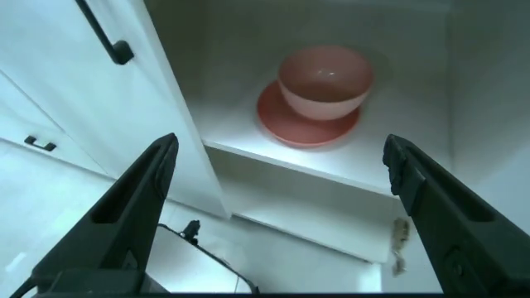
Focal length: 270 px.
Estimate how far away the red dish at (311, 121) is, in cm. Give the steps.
True size ≈ 14.4 cm
Opposite edges: (258, 104), (345, 133)
Size in pixels = √((345 - 258)² + (133 - 104)²) = 92 px
Depth = focal length × true size / size in pixels = 270 × 14.4 / 92 = 42.3 cm
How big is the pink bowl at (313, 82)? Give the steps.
True size ≈ 13.0 cm
Opposite edges: (280, 82), (372, 82)
Size in pixels = 372 - 280 = 92 px
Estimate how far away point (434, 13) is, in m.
0.539
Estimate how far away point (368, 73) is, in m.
0.376
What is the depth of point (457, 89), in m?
0.403
